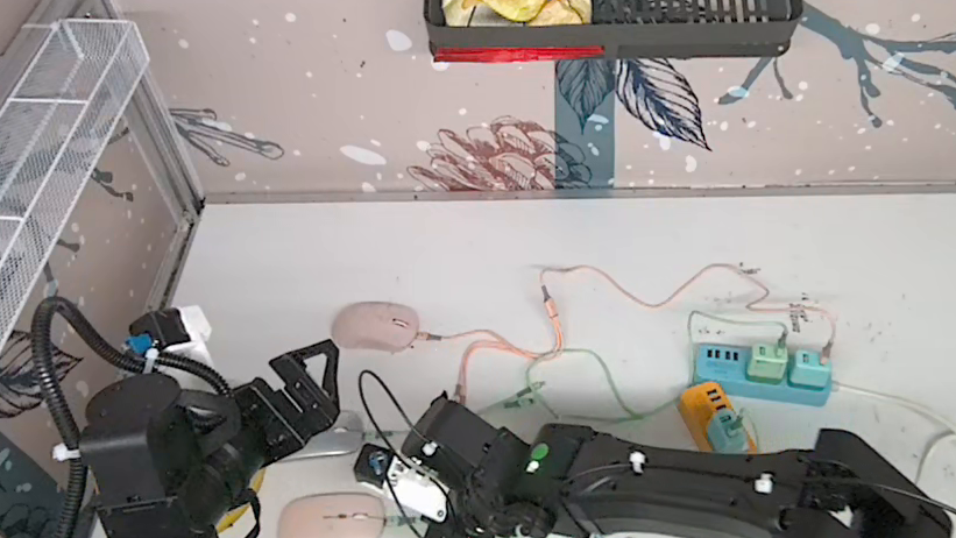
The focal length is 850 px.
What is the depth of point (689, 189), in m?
1.276
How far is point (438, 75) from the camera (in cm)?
113.8
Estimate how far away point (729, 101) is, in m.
1.176
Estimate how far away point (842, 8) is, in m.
1.060
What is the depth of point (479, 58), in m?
0.919
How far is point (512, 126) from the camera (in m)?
1.201
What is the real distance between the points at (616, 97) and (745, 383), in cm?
43.6
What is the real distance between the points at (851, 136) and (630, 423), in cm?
55.3
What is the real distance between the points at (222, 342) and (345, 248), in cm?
21.5
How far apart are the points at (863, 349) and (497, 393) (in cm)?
46.6
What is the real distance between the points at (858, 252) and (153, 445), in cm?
98.2
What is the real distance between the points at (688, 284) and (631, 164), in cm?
22.3
